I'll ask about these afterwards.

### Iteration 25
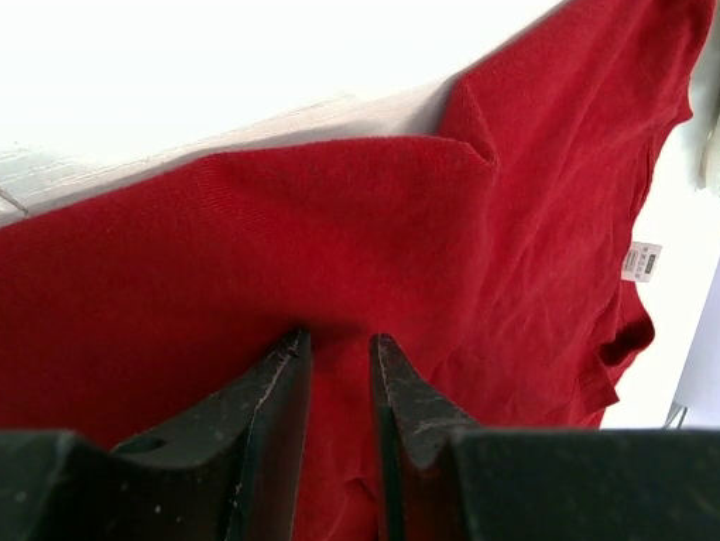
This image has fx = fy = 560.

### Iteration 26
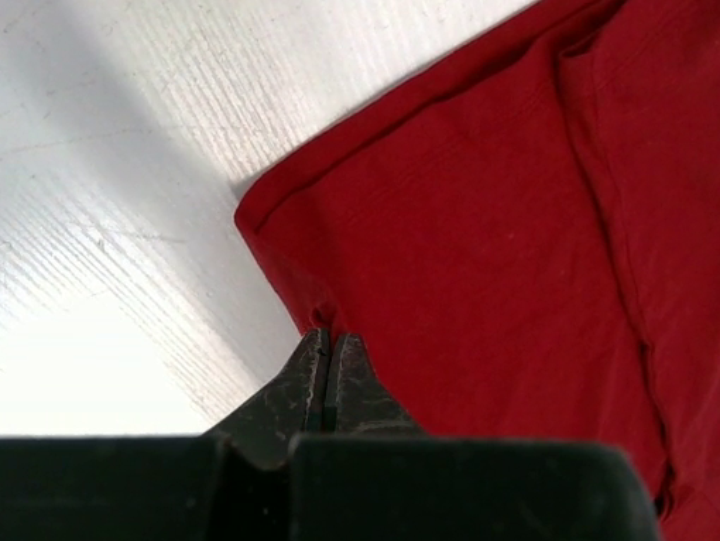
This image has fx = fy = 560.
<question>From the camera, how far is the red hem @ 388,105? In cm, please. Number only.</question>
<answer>19.7</answer>
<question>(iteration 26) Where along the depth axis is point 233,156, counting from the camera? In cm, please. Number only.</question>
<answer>18.4</answer>
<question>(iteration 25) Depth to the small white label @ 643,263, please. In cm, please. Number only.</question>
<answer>36.9</answer>
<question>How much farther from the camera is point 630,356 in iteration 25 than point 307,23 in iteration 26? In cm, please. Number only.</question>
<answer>19.6</answer>
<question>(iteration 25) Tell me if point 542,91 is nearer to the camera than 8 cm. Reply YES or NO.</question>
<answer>NO.</answer>
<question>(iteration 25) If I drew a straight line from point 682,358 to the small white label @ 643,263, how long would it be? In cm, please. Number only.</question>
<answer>29.0</answer>
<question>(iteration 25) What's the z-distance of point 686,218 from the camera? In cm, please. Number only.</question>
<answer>41.5</answer>
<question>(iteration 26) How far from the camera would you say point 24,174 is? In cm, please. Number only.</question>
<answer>16.1</answer>
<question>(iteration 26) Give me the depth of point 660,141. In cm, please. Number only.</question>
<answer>26.0</answer>
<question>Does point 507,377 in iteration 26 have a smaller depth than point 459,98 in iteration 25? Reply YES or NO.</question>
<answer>NO.</answer>
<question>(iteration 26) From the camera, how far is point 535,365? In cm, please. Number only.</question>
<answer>29.9</answer>
